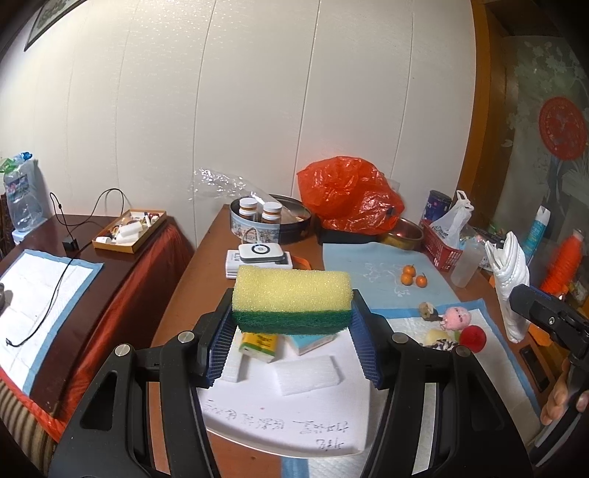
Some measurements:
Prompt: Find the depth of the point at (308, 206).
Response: 0.693 meters

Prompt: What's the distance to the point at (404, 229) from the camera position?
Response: 0.761 meters

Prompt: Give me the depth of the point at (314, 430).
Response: 0.227 meters

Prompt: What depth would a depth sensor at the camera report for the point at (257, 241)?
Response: 0.633 meters

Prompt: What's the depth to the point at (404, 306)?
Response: 0.477 meters

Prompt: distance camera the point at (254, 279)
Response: 0.104 meters

